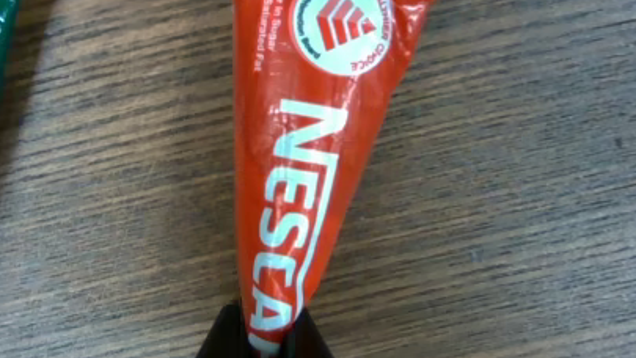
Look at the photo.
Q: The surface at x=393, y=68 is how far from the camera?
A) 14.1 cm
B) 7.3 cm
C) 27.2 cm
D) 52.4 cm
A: B
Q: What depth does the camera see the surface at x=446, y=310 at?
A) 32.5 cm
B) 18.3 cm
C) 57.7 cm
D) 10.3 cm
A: D
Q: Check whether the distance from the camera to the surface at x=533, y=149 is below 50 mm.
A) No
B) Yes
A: A
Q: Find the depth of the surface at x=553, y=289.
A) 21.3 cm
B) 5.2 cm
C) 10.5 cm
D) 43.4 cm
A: C
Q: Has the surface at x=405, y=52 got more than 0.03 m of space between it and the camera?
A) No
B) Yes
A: B
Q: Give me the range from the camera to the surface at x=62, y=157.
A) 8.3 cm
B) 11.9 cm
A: A
